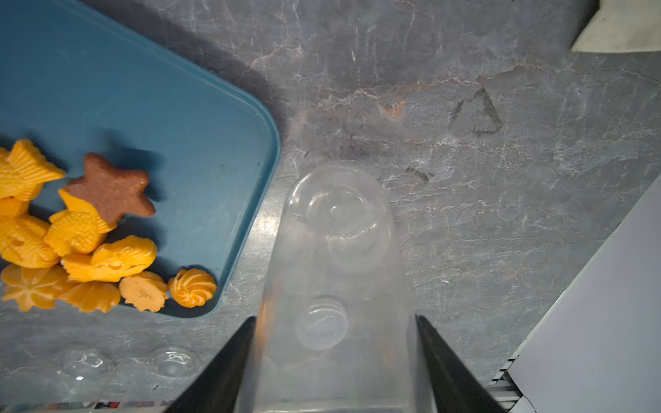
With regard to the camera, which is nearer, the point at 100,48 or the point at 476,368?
the point at 100,48

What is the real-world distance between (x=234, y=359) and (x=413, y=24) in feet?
0.672

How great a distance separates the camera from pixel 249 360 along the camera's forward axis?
0.278ft

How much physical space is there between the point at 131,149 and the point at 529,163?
342 millimetres

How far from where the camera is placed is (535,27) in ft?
0.560

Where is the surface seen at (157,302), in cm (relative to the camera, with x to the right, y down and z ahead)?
(-16.2, 8.8, 21.4)

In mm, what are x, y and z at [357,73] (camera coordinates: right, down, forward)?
(18, -88, 171)

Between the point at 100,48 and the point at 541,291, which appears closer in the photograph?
the point at 100,48

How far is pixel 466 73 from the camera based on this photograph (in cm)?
18.0

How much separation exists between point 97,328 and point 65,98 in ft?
0.741

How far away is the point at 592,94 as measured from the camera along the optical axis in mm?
198

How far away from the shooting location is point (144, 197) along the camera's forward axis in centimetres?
17.9

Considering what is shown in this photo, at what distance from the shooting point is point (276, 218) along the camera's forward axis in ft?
0.700

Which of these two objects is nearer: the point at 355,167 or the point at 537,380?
the point at 355,167

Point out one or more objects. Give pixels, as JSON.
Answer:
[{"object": "clear jar", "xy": [336, 233]}]

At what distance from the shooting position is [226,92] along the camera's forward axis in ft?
0.532

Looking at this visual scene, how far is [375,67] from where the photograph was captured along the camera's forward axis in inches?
6.70

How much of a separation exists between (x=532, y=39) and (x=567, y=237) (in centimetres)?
22.0
